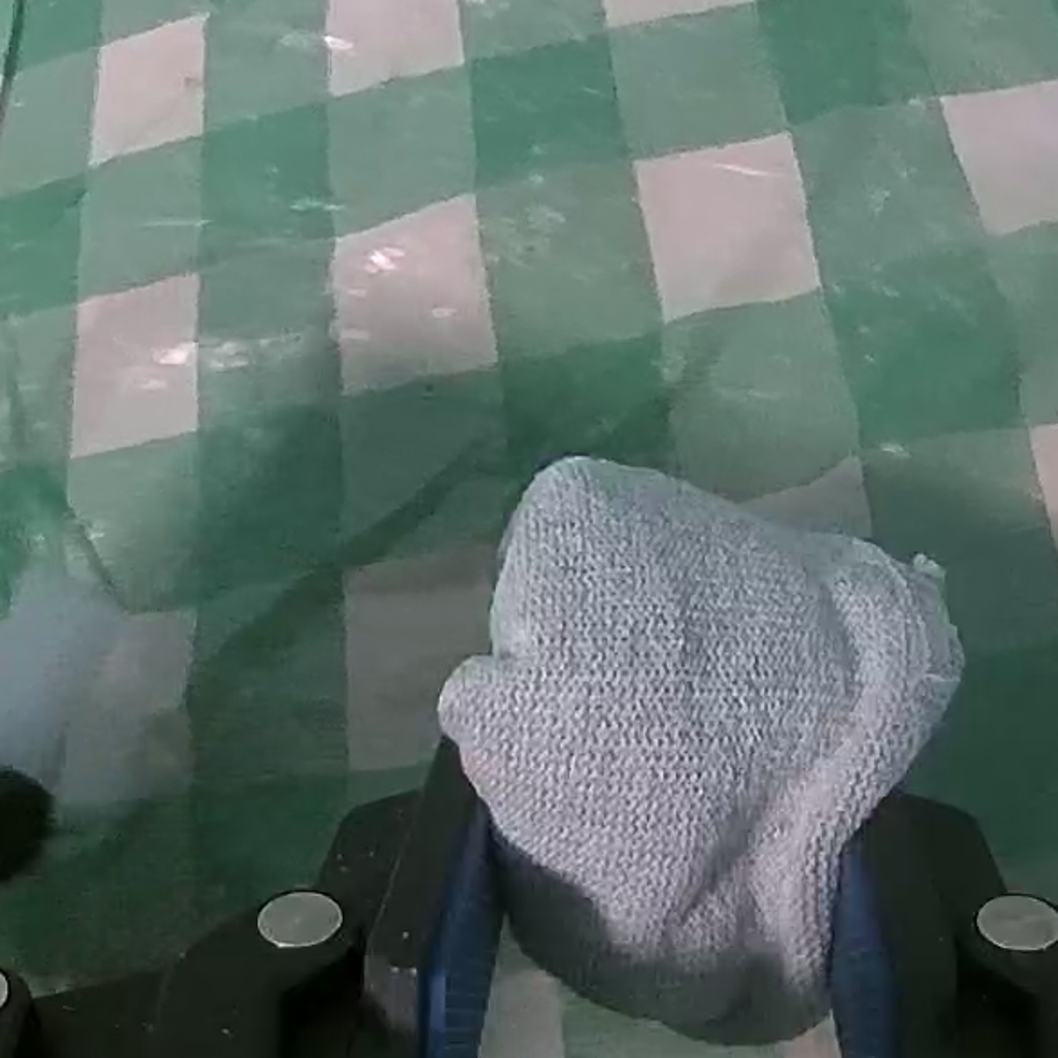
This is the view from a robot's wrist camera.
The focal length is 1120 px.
I'm wondering whether the grey knitted cloth near column 700, row 687 is less wide than 0.02 m.
(A) No
(B) Yes
=> (A)
